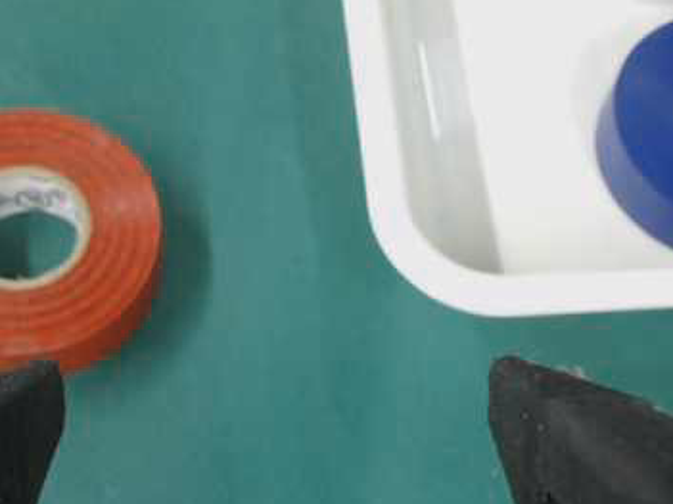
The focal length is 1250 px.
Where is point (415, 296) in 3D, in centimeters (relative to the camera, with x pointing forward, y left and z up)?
(34.3, -2.2, -1.2)

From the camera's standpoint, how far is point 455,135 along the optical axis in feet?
1.205

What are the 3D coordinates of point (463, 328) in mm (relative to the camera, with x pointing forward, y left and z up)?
(339, -34, -21)

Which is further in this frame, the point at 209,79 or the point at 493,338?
the point at 209,79

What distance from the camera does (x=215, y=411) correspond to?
0.322 m

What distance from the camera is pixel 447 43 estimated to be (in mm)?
383

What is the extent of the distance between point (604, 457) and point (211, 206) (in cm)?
24.8

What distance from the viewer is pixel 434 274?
30.5 cm

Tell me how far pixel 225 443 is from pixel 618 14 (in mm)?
185

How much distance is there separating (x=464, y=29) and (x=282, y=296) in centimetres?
10.6

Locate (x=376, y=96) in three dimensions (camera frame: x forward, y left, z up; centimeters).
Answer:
(32.4, -1.0, 4.0)

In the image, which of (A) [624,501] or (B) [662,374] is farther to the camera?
(B) [662,374]

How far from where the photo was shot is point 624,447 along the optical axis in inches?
4.46

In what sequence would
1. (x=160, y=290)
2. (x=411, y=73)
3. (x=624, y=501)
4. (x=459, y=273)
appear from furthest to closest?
(x=411, y=73)
(x=160, y=290)
(x=459, y=273)
(x=624, y=501)

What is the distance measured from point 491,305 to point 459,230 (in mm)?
52

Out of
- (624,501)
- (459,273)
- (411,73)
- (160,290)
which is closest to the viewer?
(624,501)

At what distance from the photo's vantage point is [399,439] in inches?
12.69

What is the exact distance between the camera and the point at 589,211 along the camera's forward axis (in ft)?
1.177

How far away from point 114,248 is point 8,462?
19.4cm

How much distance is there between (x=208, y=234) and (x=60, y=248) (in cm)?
4.1

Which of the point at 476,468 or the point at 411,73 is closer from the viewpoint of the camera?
the point at 476,468

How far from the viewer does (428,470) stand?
319 millimetres

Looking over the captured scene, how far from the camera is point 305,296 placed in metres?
0.340
